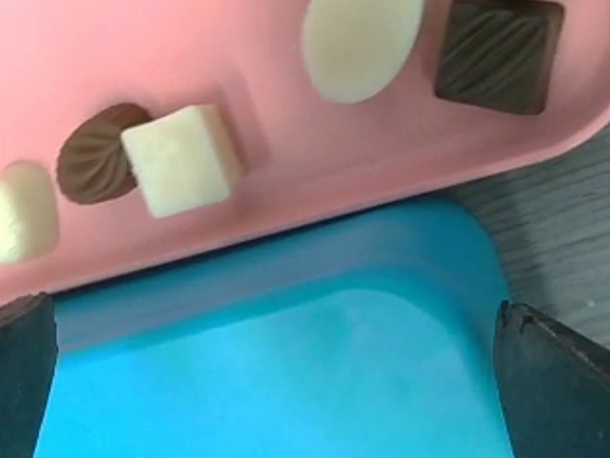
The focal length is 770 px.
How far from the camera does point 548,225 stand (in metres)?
0.200

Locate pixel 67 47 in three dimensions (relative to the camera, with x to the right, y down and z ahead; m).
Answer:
(-0.072, -0.055, 0.229)

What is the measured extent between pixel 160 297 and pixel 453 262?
0.078 meters

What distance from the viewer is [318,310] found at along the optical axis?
0.530 feet

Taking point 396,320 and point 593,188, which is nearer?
point 396,320

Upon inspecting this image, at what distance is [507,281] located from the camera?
0.209 metres

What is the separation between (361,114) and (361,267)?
0.188ft

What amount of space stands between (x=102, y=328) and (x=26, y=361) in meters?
0.060

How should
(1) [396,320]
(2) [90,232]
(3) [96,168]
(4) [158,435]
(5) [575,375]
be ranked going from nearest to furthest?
(5) [575,375], (1) [396,320], (4) [158,435], (3) [96,168], (2) [90,232]

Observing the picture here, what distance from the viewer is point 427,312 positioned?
157 mm

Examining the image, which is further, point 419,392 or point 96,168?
point 96,168

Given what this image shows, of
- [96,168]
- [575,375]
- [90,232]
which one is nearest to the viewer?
[575,375]

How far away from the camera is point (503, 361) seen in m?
0.143

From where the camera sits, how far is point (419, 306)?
0.157 m

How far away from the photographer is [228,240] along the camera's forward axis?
0.720 feet

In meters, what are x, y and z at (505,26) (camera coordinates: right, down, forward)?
(0.045, -0.045, 0.172)

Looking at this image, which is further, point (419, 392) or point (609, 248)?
point (609, 248)

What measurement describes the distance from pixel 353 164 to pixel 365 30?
0.136 ft

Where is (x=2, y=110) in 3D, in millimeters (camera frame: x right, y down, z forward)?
(-99, -39, 246)

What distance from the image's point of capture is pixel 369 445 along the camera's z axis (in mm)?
167

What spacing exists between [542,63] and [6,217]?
168 millimetres

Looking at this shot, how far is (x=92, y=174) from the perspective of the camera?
0.734ft

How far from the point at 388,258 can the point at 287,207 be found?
6.1 cm
